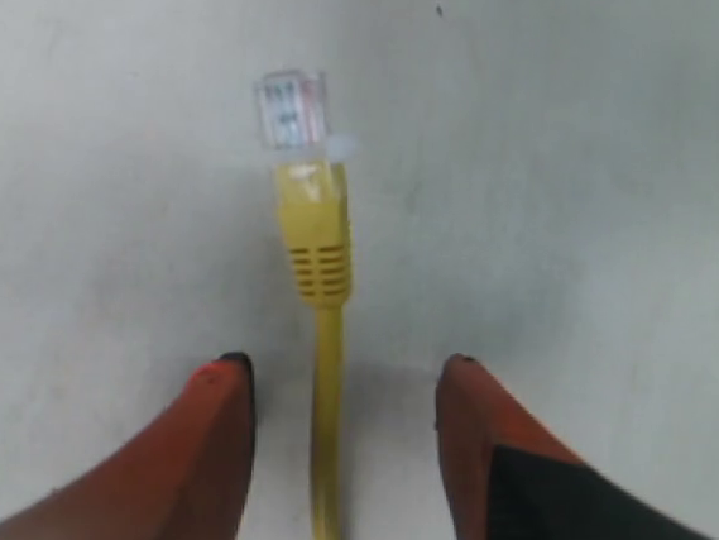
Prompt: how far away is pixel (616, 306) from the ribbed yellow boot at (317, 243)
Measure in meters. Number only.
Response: 0.079

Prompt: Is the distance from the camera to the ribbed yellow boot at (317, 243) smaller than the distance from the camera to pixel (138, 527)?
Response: No

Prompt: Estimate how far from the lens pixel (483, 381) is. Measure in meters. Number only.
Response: 0.107

